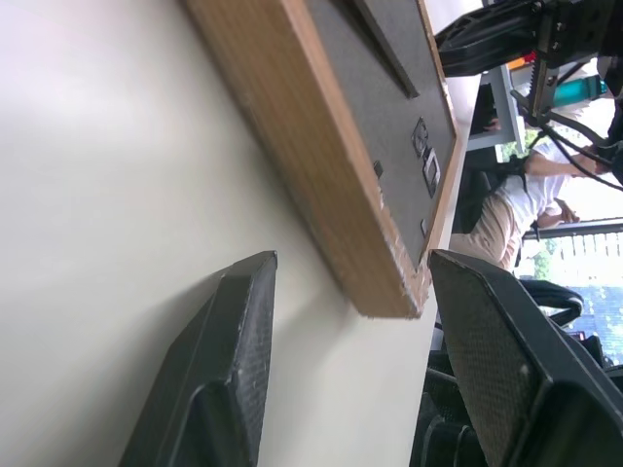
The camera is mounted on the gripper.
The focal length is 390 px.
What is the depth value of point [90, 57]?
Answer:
7.2cm
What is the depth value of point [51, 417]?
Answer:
6.3cm
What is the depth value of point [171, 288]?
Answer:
8.1cm
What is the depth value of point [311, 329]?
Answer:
11.8cm
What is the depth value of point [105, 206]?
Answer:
7.3cm
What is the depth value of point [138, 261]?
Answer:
7.6cm
